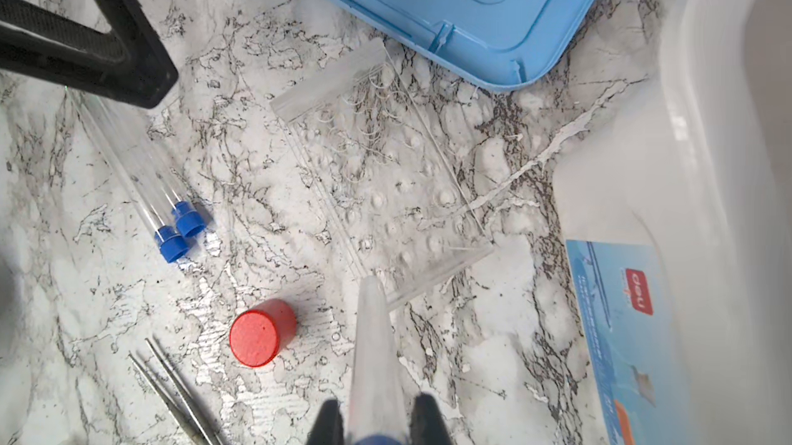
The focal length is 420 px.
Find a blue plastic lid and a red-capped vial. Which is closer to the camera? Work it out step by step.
Blue plastic lid: pixel (171, 243), depth ~ 26.5 cm
Red-capped vial: pixel (263, 331), depth ~ 23.1 cm
Comparison: 23.1 < 26.5
Closer to the camera: red-capped vial
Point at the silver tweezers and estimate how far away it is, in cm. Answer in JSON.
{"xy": [192, 422], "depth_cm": 26.6}
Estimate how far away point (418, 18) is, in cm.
27.4
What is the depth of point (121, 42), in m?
0.124
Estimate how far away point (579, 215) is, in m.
0.212
